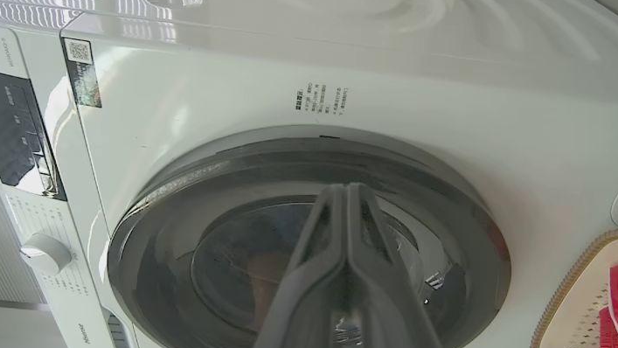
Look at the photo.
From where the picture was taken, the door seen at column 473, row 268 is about 47.3cm away.
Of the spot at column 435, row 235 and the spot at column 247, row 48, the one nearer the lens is the spot at column 247, row 48.
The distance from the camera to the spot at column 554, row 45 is 49.0cm.
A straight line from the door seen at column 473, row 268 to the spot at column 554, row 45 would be 28.3cm long.
